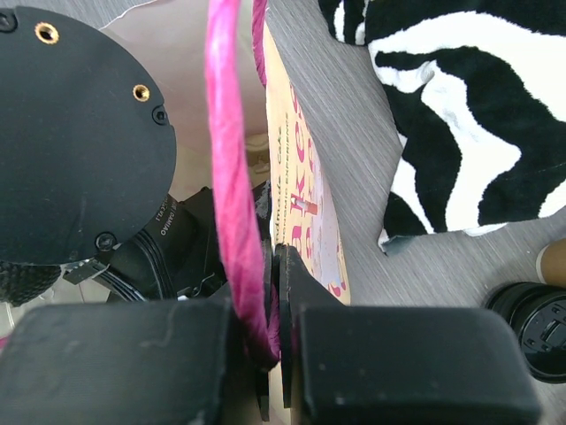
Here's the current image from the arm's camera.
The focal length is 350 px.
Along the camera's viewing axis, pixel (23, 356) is 3.2 cm out.
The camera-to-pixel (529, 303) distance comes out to 32.0 cm.
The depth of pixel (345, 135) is 42.2 cm.
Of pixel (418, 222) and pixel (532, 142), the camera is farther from pixel (418, 222).
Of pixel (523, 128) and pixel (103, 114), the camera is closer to pixel (103, 114).
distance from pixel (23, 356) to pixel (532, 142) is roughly 36.2 cm
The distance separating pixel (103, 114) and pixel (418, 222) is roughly 33.2 cm.
